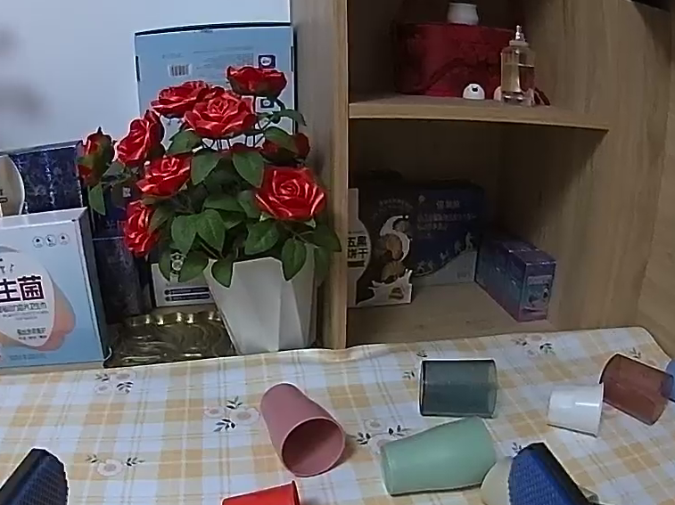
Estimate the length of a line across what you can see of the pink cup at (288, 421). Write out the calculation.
Physical span ≈ 11.3 cm
Edges: (263, 396), (333, 466)
Span in pixels = √((333 − 263)² + (466 − 396)²) = 99 px
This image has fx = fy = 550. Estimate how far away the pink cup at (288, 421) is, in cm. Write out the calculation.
Distance from the camera = focal length × physical span / span in pixels = 550 × 11.3 / 99 = 62.8 cm
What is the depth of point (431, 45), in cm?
83.3
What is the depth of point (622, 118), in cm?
69.0
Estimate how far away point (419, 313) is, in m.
0.97
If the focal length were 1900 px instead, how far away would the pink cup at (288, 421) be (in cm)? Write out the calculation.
Distance from the camera = focal length × physical span / span in pixels = 1900 × 11.3 / 99 = 216.9 cm
